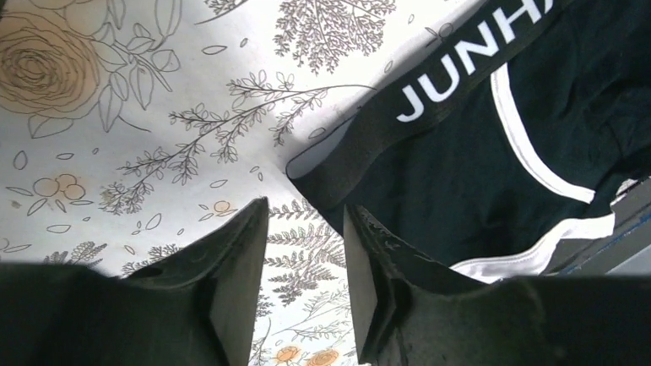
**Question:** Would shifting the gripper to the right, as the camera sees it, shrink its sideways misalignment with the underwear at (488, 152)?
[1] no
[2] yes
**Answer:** [2]

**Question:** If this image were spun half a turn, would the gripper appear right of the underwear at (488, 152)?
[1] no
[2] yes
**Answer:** [2]

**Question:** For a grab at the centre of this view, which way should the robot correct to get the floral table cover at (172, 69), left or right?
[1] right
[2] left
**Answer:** [2]

